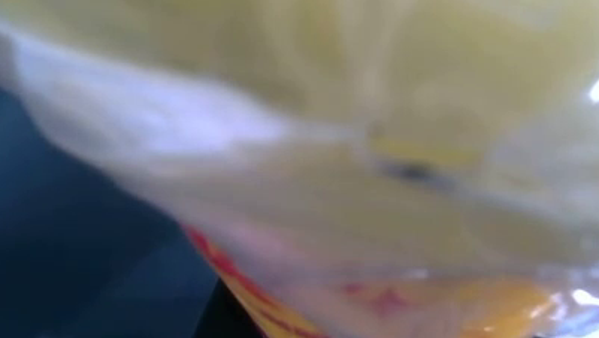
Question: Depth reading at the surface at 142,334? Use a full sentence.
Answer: The distance from the camera to the surface at 142,334 comes out to 24.5 centimetres.

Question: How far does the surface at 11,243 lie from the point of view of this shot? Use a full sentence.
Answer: The z-distance from the camera to the surface at 11,243 is 26.2 centimetres.

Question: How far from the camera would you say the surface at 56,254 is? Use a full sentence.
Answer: The estimated depth of the surface at 56,254 from the camera is 26.2 centimetres.

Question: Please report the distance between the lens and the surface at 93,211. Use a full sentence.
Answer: The z-distance from the camera to the surface at 93,211 is 28.1 centimetres.

